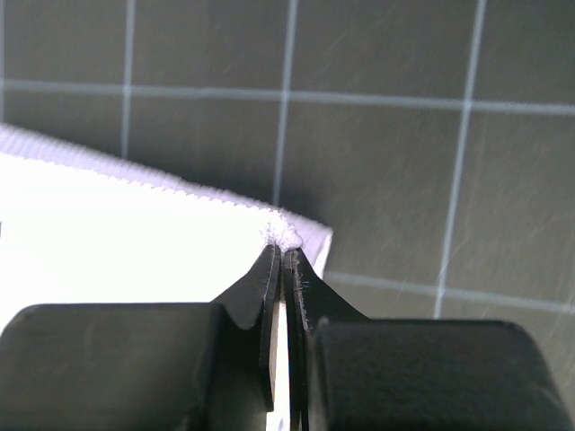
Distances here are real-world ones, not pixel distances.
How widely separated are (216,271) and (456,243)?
0.475ft

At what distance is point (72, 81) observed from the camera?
242 mm

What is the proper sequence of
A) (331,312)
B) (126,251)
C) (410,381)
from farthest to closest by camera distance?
(126,251)
(331,312)
(410,381)

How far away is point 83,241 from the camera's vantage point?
0.237 m

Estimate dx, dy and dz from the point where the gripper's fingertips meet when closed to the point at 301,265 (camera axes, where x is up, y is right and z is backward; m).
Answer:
(0.001, 0.007, 0.031)

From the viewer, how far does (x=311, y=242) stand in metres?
0.208

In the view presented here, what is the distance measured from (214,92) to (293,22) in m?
0.064

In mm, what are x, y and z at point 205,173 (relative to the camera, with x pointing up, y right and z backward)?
(27, -54, -229)

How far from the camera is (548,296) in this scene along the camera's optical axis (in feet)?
0.642

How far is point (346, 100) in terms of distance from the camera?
207 millimetres

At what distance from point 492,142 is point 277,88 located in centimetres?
12.8

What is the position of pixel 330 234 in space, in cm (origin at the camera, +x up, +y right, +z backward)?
(-1.2, 2.5, -21.6)

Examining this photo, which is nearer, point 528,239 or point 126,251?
point 528,239

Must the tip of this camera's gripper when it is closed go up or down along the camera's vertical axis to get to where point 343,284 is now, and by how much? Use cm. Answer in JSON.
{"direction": "down", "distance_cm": 2.5}

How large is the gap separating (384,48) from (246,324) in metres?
0.188

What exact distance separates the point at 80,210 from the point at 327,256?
16.3cm

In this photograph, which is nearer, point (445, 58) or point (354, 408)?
point (354, 408)

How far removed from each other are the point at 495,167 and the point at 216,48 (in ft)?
0.594

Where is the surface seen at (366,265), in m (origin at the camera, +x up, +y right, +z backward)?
(-0.031, 0.047, -0.214)

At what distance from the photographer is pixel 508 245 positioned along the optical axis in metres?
0.197

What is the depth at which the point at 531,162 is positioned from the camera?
191 millimetres

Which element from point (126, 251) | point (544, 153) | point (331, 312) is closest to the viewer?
point (331, 312)

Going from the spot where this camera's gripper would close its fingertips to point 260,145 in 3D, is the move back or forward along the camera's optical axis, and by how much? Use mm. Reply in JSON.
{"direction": "forward", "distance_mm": 70}

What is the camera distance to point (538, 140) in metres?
0.189

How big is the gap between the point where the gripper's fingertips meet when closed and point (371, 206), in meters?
0.083

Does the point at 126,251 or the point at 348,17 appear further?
the point at 126,251

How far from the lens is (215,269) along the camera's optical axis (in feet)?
0.719
